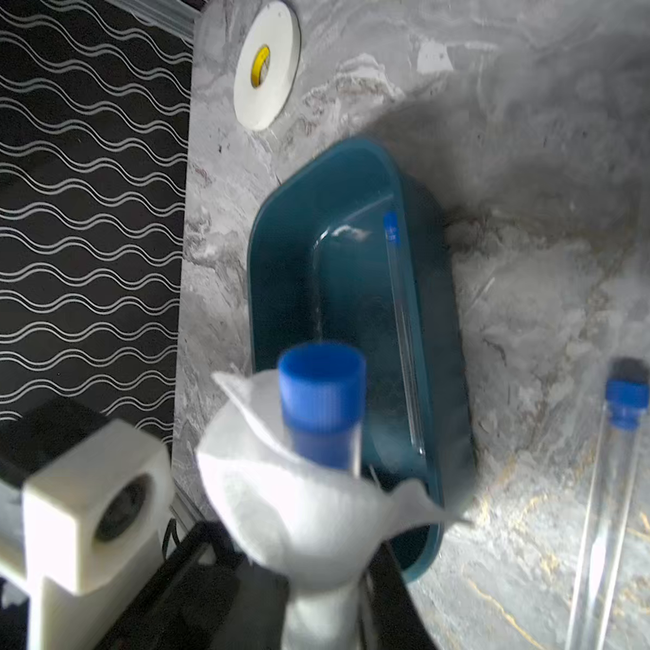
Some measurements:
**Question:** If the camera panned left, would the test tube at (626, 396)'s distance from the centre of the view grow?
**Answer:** Yes

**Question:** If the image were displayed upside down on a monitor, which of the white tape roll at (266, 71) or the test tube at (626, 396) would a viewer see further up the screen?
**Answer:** The test tube

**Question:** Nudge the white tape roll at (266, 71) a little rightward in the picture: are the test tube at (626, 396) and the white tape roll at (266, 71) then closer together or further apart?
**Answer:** Closer together

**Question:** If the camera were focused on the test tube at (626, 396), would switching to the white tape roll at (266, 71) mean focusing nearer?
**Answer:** No

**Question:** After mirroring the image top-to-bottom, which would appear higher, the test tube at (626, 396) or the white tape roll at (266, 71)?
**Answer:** The test tube

